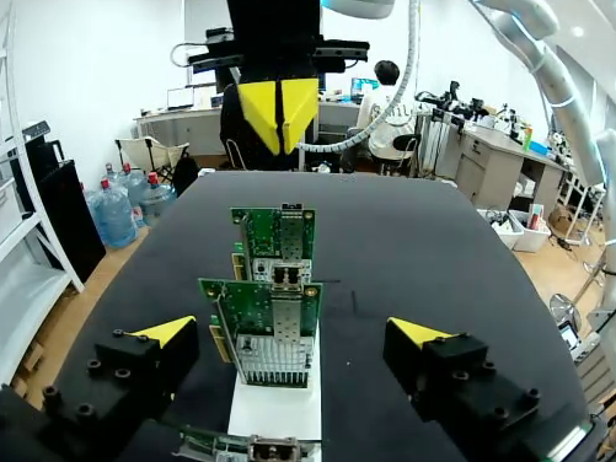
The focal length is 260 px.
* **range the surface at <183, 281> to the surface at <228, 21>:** 3.107 metres
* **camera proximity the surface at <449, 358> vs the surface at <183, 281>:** the surface at <449, 358>
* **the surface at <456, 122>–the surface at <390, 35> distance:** 1.385 metres
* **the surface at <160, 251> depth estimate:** 0.369 metres
